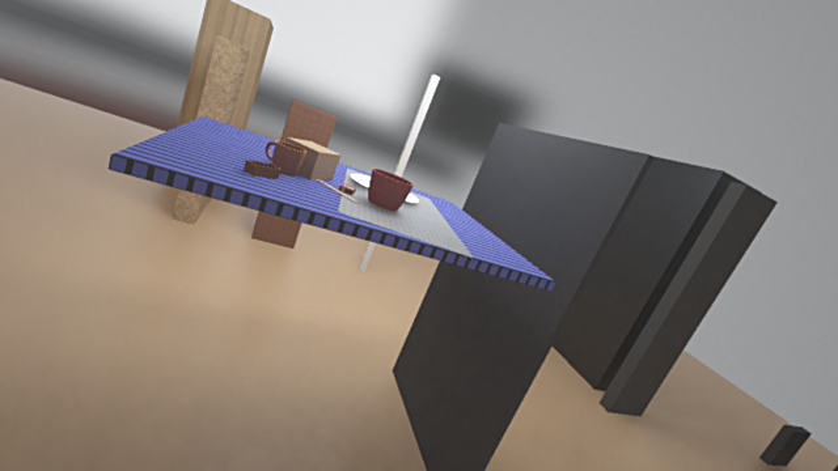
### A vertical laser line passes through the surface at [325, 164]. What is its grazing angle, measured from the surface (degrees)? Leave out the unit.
0

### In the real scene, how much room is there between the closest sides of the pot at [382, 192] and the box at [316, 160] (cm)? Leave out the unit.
12

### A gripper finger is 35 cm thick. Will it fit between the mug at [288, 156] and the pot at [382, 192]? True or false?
False.

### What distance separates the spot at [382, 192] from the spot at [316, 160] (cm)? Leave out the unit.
20

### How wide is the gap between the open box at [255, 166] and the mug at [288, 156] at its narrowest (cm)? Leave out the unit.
5

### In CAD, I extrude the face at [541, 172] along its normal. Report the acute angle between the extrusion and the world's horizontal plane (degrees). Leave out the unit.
0

